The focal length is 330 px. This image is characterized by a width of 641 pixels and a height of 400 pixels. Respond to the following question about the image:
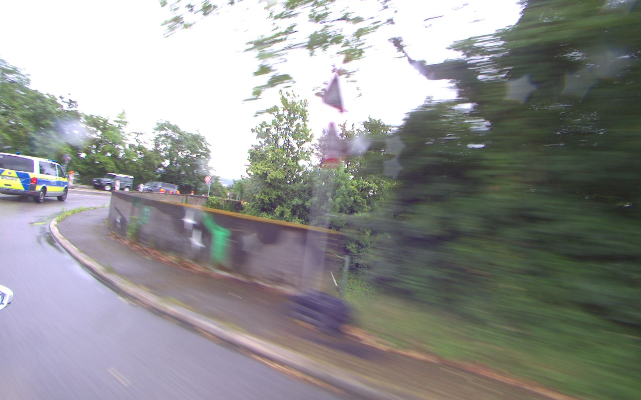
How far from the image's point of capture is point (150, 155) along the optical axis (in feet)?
141

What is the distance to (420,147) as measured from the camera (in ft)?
17.0

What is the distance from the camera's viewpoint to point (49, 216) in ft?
37.3

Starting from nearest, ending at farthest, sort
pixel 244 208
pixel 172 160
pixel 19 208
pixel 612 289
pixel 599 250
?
1. pixel 612 289
2. pixel 599 250
3. pixel 19 208
4. pixel 244 208
5. pixel 172 160

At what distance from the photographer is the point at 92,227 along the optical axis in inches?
383

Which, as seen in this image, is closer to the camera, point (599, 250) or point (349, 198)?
point (599, 250)

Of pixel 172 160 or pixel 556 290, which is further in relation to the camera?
pixel 172 160

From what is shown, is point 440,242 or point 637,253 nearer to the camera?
point 637,253

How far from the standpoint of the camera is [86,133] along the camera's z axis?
131 feet

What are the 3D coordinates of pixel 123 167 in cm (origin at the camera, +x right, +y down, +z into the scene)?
(-2435, -489, 4044)

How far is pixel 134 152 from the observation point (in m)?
41.1

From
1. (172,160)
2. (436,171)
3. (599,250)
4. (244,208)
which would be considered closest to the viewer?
(599,250)

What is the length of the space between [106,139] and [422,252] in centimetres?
4491

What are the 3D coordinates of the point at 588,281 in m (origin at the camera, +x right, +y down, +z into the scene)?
(3.33, 0.88, 4.12)

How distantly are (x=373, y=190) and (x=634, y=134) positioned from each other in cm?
3992

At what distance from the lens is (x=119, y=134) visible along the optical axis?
3984cm

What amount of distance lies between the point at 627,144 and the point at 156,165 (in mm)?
46593

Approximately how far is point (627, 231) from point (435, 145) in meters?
2.43

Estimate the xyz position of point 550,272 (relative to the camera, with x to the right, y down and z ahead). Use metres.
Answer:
(2.94, 0.79, 4.25)

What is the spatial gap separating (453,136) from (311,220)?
26.9m

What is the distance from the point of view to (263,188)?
1271 inches

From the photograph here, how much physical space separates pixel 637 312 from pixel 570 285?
32.7 inches

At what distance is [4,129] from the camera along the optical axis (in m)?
28.7
